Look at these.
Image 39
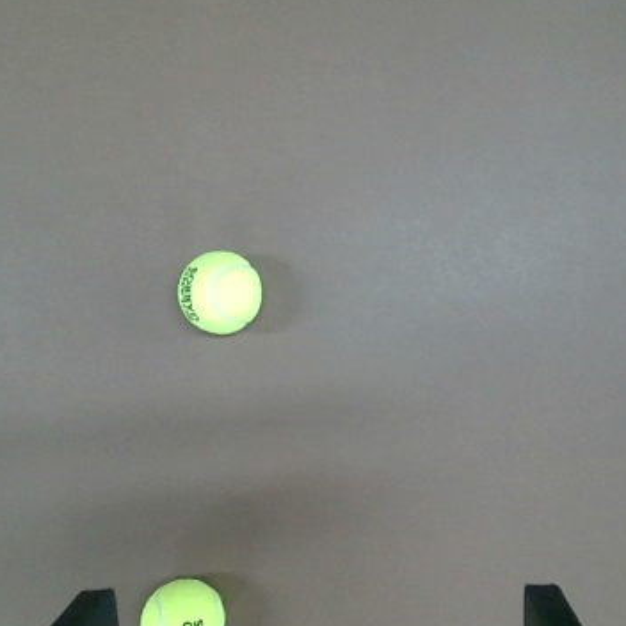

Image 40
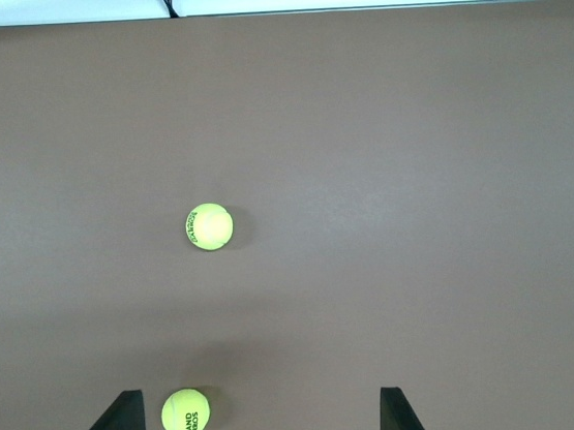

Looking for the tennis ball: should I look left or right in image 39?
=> Left
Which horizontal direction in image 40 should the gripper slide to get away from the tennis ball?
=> Right
